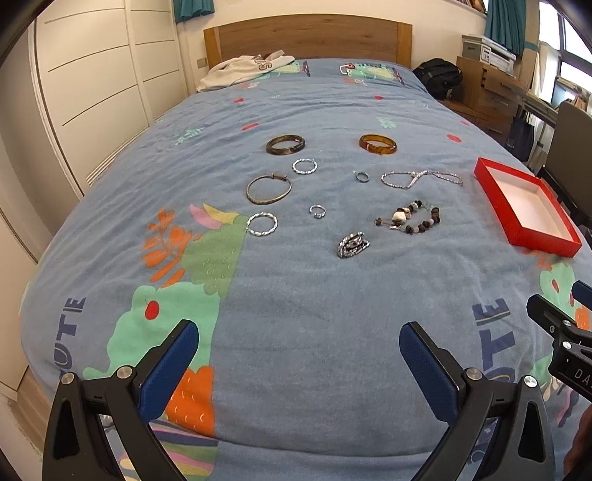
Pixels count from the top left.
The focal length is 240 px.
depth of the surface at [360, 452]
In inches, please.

5.1

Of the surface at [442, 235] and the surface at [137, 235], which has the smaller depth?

surface at [442, 235]

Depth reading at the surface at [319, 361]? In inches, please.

7.2

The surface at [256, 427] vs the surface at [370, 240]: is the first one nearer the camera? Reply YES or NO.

YES.

